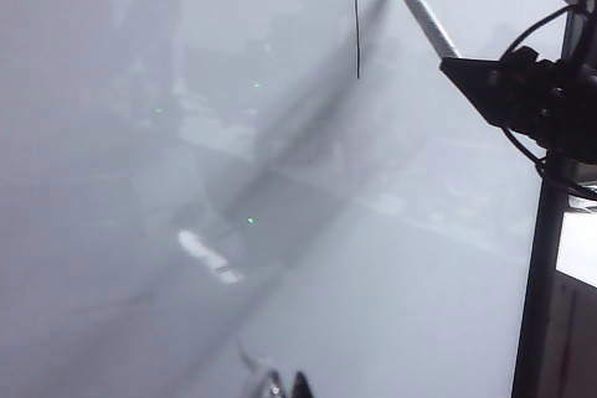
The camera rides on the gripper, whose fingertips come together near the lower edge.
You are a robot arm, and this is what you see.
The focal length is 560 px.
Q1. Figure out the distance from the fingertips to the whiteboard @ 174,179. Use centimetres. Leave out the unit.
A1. 34.7

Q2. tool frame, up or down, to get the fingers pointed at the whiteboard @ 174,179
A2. down

